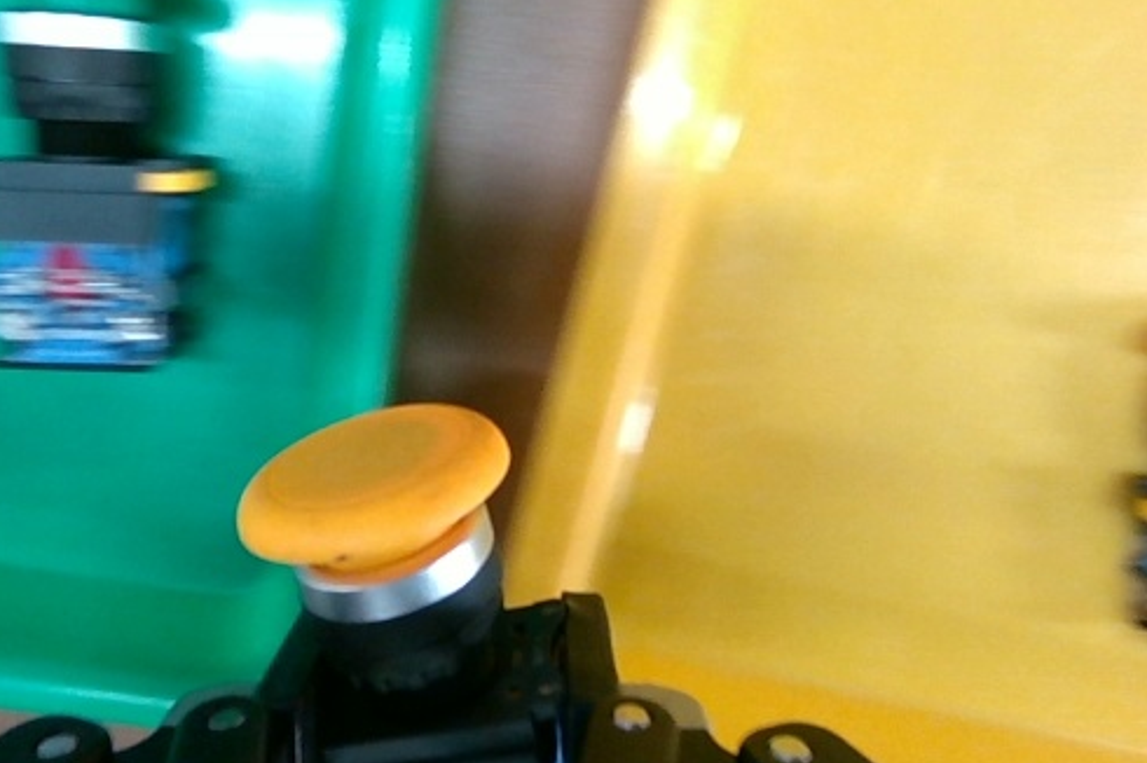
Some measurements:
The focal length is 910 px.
Query: Hooking the yellow-orange-capped button at x=359, y=497 and towing it leftward across the picture would take it which way, away from the centre or toward the centre?
Result: Away from the centre.
Query: Bucketing x into two bins where bin 0 is the right half, which does the part of the green tray at x=36, y=555 fall in, column 0 or column 1?
Result: Column 1.
